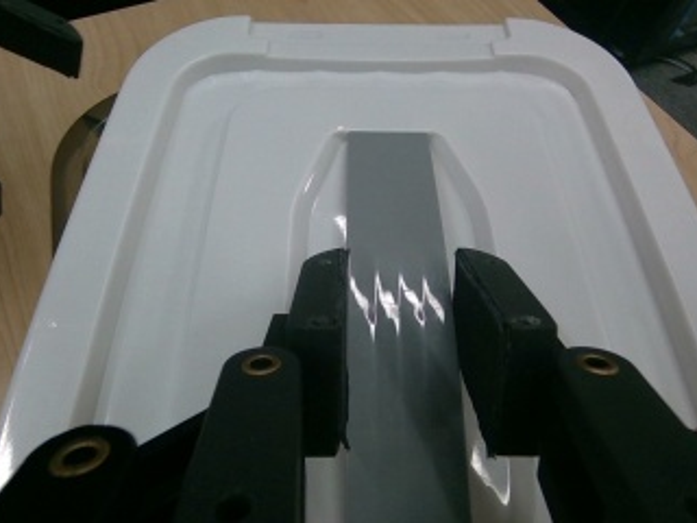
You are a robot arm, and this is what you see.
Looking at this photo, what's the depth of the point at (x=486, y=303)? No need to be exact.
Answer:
Approx. 80 mm
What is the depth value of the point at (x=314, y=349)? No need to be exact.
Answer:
Approx. 75 mm
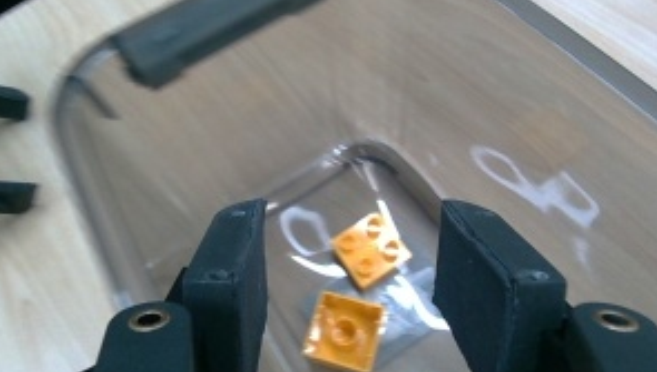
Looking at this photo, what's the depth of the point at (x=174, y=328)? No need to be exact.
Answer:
Approx. 64 mm
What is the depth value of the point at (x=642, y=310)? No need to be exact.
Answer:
Approx. 238 mm
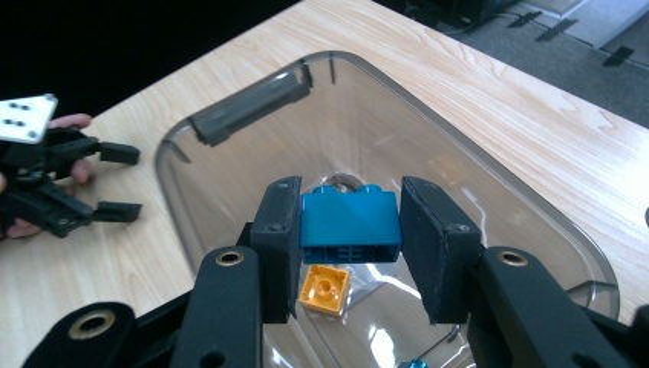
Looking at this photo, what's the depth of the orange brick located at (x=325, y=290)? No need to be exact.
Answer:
Approx. 266 mm
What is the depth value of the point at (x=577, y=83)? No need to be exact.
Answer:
Approx. 1187 mm
